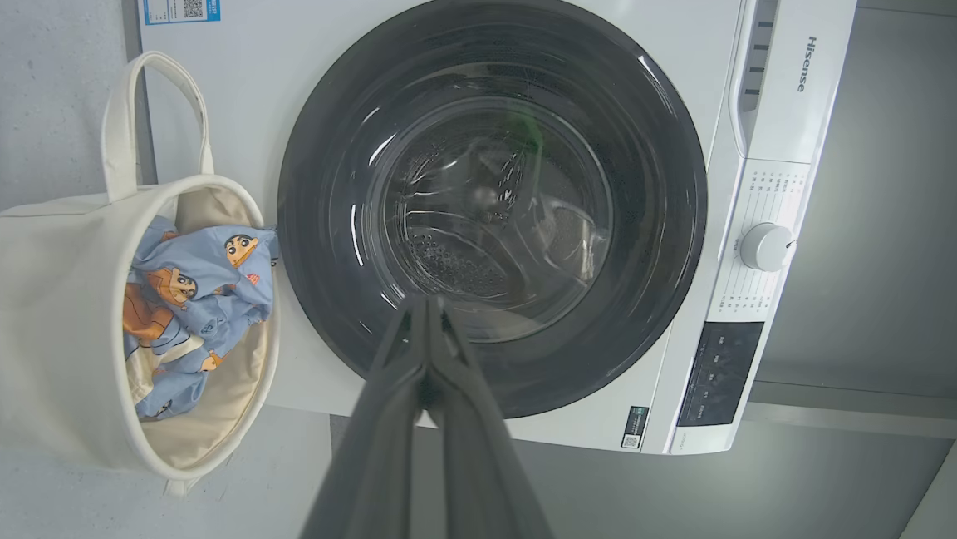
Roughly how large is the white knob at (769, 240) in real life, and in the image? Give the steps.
Actual size ~ 6.2 cm
Edge pixels: (761, 269), (774, 224)
Apparent size = sqrt((774 - 761)**2 + (269 - 224)**2) = 47 px
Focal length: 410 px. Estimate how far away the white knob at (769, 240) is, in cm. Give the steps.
Depth = focal length * actual size / apparent size = 410 * 6.2 / 47 = 54.1 cm
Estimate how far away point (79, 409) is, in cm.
35.2
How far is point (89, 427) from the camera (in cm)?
35.8
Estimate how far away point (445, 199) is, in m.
0.565
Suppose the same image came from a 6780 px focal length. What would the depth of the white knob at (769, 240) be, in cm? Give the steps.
Depth = focal length * actual size / apparent size = 6780 * 6.2 / 47 = 894.4 cm
